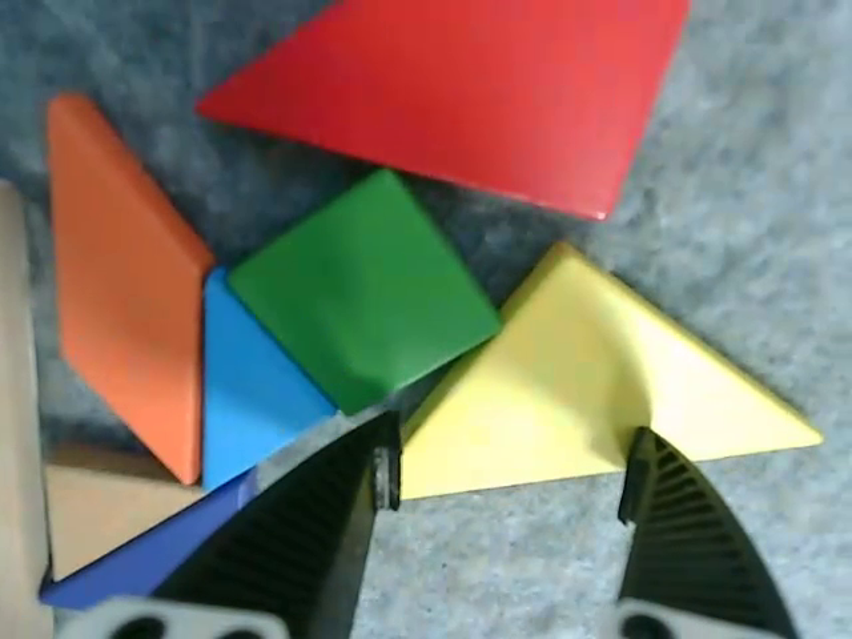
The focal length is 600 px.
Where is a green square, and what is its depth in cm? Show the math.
Pixel: (365, 293)
Endpoints: (289, 353), (448, 243)
Span in the image = sqrt((448 - 289)**2 + (353 - 243)**2) = 193 px
True span ~ 3.9 cm
Distance from the camera = focal length * true span / span in the image = 600 * 3.9 / 193 = 12.1 cm
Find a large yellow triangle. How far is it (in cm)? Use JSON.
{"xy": [587, 365], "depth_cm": 12.5}
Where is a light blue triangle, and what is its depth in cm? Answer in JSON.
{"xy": [261, 402], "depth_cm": 12.4}
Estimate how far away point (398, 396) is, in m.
0.14
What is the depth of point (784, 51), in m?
0.11
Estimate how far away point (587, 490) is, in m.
0.14
